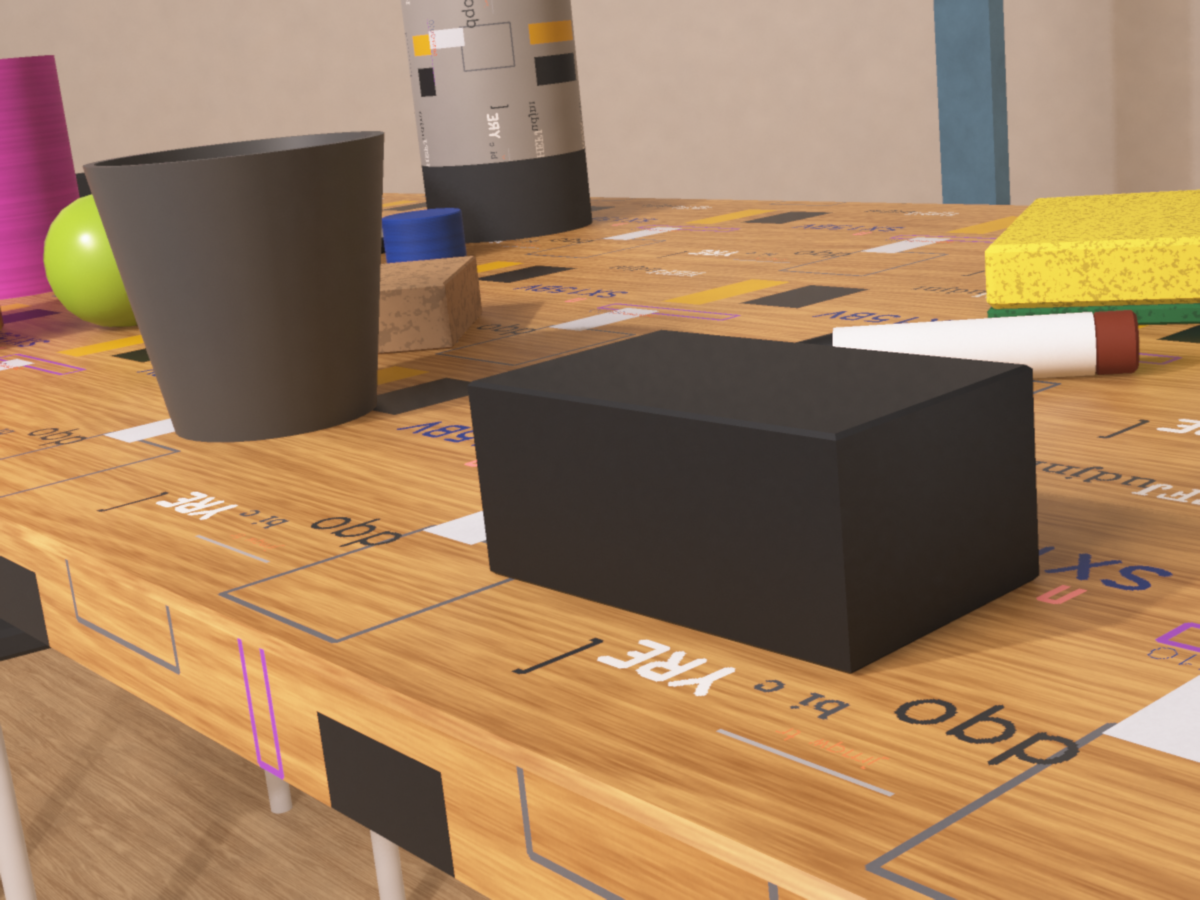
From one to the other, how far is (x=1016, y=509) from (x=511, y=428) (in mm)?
91

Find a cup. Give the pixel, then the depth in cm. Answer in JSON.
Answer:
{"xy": [253, 278], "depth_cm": 43.1}

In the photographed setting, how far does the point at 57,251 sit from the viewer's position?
2.139 feet

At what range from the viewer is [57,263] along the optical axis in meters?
0.652

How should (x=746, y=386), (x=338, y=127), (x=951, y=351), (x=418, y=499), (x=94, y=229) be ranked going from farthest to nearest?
(x=338, y=127) → (x=94, y=229) → (x=951, y=351) → (x=418, y=499) → (x=746, y=386)

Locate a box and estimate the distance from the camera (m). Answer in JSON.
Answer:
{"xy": [764, 487], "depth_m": 0.255}

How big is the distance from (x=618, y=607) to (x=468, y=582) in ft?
0.122

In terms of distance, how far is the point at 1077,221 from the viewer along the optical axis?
523mm

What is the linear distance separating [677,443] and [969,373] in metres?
0.051

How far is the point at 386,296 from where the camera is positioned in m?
0.552

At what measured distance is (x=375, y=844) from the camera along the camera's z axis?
1.793m

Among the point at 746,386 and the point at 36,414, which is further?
the point at 36,414

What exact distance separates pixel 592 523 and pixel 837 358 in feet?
0.175

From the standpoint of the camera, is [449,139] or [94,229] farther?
[449,139]

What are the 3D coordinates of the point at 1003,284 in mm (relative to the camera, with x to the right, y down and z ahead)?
(122, -50, 492)

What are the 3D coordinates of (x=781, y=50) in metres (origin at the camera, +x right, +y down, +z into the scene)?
(0.342, -0.752, 3.062)

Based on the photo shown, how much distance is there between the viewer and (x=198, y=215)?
1.390 feet

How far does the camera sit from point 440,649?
0.280 meters

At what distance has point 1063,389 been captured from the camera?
415 millimetres
